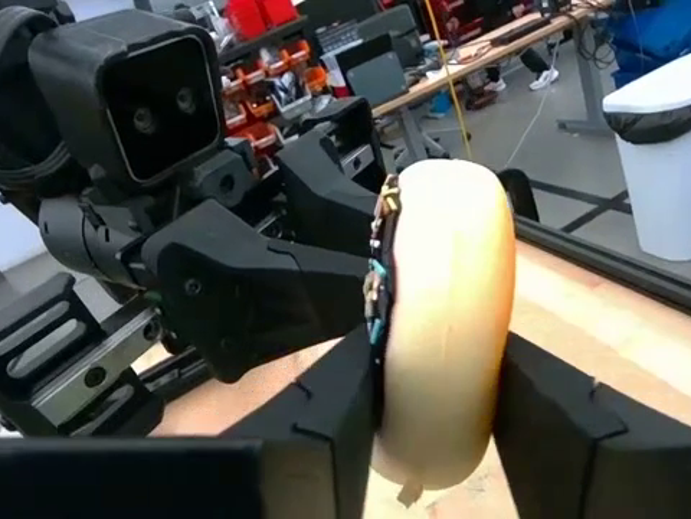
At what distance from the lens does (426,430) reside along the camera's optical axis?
87 millimetres

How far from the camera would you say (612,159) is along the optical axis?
2.323 m

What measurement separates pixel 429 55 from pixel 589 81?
3.336ft

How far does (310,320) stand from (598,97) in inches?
125.38

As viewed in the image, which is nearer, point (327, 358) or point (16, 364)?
point (327, 358)

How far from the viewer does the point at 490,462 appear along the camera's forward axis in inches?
12.56

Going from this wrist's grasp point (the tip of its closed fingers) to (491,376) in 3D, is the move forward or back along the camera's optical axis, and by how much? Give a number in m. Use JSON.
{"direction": "back", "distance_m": 0.022}

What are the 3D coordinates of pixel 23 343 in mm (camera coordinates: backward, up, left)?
(-135, -23, 89)

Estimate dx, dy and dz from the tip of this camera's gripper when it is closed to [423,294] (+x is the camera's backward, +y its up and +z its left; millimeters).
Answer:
(24, 13, 5)

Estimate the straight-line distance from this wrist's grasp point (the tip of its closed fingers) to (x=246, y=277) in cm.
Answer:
6.3

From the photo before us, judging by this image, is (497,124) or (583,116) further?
(497,124)

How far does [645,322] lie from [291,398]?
0.383 meters

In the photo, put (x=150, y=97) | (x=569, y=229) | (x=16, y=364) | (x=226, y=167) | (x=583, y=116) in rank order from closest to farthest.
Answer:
(x=16, y=364), (x=150, y=97), (x=226, y=167), (x=569, y=229), (x=583, y=116)

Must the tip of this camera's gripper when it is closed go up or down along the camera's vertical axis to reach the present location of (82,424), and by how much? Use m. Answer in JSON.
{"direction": "down", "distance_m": 0.033}

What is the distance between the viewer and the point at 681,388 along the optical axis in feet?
0.975

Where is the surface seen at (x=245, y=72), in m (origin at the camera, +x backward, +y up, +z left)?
(-2.023, 0.797, 0.423)

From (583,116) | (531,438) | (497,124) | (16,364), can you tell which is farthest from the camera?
(497,124)

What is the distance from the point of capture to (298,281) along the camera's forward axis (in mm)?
139

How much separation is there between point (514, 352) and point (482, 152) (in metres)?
3.322

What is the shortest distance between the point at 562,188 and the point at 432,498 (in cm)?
231.6

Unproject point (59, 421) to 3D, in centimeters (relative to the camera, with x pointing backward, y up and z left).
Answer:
(-13.9, -4.7, 8.2)

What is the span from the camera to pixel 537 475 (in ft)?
0.238

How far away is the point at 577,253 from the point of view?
1.470 ft

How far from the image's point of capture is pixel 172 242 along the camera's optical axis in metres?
0.142

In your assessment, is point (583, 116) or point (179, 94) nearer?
point (179, 94)

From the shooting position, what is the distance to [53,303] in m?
0.145

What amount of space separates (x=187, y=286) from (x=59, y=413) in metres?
0.049
